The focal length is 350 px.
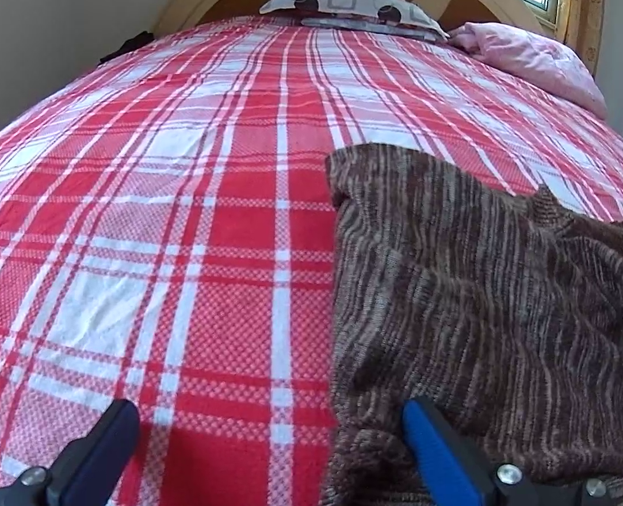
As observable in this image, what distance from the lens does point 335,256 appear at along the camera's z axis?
0.160 meters

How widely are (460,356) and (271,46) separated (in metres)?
0.734

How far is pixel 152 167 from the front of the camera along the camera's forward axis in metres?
0.216

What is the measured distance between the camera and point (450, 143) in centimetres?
27.5

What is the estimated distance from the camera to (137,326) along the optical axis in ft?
0.409

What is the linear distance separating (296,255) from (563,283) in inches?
5.50

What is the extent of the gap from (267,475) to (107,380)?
0.067 m

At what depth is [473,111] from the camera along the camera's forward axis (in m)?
0.410

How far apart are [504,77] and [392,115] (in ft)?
2.510

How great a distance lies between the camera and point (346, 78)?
1.513 ft

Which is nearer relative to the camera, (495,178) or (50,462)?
(50,462)

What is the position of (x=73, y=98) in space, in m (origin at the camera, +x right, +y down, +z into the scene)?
(-0.328, -0.242, 0.390)

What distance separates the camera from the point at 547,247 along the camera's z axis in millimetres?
160

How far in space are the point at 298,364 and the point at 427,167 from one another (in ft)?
0.435

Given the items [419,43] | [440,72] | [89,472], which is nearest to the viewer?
[89,472]

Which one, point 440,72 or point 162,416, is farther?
point 440,72

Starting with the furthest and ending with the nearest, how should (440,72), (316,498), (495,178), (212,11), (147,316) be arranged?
(212,11)
(440,72)
(495,178)
(147,316)
(316,498)

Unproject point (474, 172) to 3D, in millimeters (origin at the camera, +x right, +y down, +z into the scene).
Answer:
(123, -64, 241)

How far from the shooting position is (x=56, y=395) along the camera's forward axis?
0.096 meters

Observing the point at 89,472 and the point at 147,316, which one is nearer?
the point at 89,472

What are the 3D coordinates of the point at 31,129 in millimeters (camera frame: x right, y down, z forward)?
(-318, -164, 301)

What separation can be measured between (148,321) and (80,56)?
1.919 meters

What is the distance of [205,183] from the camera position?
0.203m
